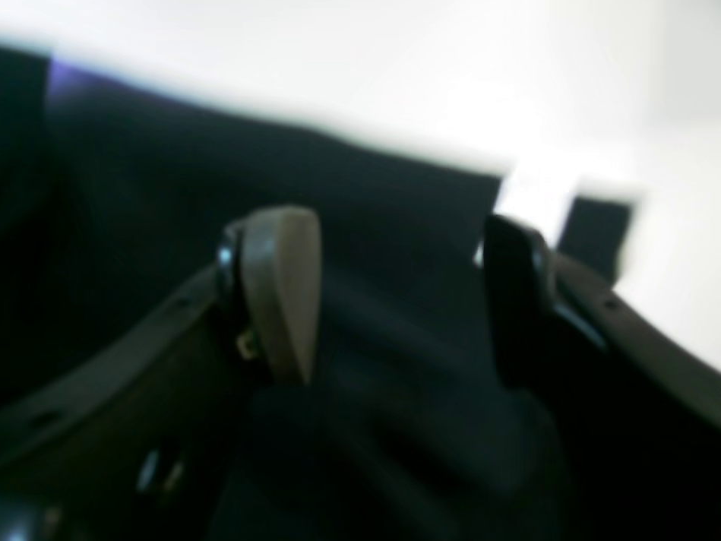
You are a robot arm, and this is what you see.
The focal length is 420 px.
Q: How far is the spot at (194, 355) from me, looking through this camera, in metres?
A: 0.077 metres.
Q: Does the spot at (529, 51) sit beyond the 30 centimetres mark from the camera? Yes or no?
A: No.
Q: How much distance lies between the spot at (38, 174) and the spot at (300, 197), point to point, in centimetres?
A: 10.7 centimetres.
